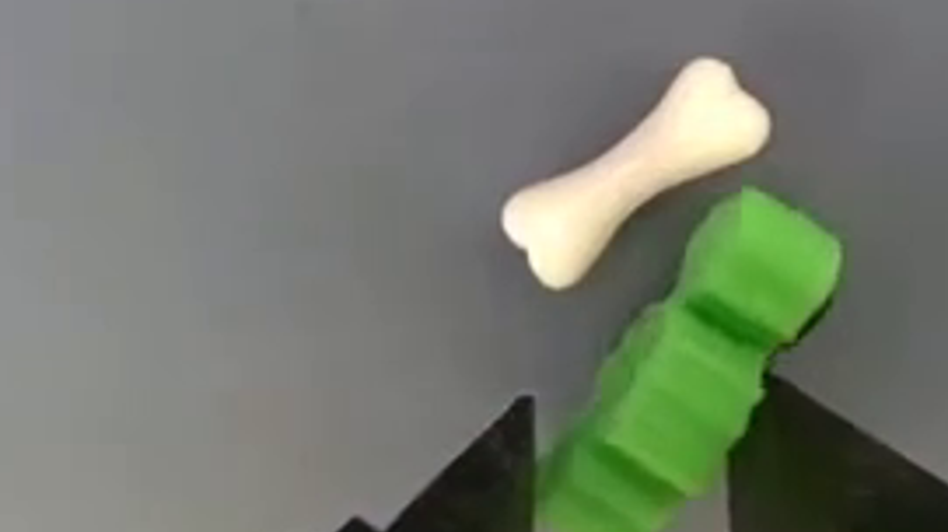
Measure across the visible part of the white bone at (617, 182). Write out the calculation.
True size ≈ 2.5 cm
Edges: (522, 251), (747, 91)
Size in the image = √((747 − 522)² + (251 − 91)²) = 276 px
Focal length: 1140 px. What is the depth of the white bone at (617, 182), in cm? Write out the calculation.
Distance from the camera = focal length × true size / size in the image = 1140 × 2.5 / 276 = 10.3 cm
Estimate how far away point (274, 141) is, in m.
0.110
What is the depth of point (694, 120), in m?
0.100
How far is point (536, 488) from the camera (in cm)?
8.2
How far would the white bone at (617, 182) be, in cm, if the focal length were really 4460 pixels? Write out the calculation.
Distance from the camera = focal length × true size / size in the image = 4460 × 2.5 / 276 = 40.4 cm
